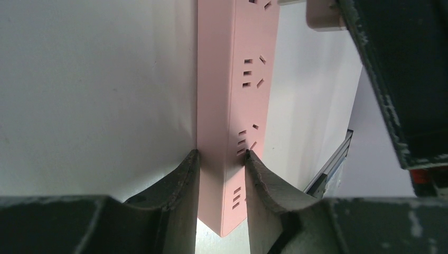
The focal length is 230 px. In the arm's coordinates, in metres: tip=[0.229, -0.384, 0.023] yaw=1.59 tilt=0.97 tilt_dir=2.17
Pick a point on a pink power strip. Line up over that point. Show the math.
Pink power strip: at (237, 23)
Where the gripper would land: (222, 155)
Gap right in the picture ≈ -0.001 m
Gap up in the picture ≈ 0.079 m
Picture right, in the arm's axes = (cos(yaw), sin(yaw)) = (cos(1.59), sin(1.59)) = (-0.019, 1.000)
Picture up, in the arm's axes = (-sin(yaw), cos(yaw)) = (-1.000, -0.019)
Move = gap right · picture right + gap up · picture up = -0.001 · (-0.019, 1.000) + 0.079 · (-1.000, -0.019) = (-0.079, -0.003) m
Goal = tip + move = (0.229, -0.384) + (-0.079, -0.003) = (0.150, -0.387) m
Distance to move = √((-0.079)² + (-0.003)²) = 0.079 m
Lined up to begin with (within 0.02 m)? 0.079 ≥ 0.02, so no
